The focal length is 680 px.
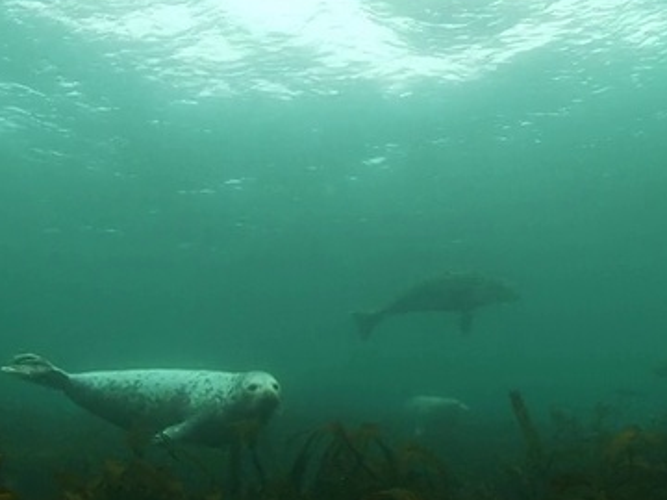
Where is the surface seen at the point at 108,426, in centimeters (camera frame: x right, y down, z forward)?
(-375, 295, 1098)

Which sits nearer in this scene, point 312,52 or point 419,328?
point 312,52

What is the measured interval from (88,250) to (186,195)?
59.8 feet

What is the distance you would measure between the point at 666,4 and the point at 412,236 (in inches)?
1072

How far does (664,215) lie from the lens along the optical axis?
4753 cm

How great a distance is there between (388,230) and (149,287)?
29.9 m

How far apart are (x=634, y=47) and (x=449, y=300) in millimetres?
10118

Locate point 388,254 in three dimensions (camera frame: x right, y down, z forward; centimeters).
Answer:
(387, 36, 5069)

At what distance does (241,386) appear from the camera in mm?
6940

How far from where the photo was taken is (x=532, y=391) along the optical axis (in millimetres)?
44345

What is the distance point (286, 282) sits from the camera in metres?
59.9

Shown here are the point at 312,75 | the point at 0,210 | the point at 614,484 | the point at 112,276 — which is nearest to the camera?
the point at 614,484

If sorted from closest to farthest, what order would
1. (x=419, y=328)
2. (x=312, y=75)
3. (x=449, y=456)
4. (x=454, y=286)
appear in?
(x=449, y=456), (x=454, y=286), (x=312, y=75), (x=419, y=328)

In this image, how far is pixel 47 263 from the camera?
57.5 m

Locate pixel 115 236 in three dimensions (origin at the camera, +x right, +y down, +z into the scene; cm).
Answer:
(-1492, -97, 4562)

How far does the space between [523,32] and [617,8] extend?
2.42 metres

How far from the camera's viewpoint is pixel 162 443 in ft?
16.9

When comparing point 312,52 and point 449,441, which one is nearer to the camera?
point 449,441

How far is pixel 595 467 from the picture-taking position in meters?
5.98

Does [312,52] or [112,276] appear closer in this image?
[312,52]

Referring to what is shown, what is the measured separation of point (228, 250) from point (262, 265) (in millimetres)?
5291

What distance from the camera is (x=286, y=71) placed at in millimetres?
22165

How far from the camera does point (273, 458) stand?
338 inches
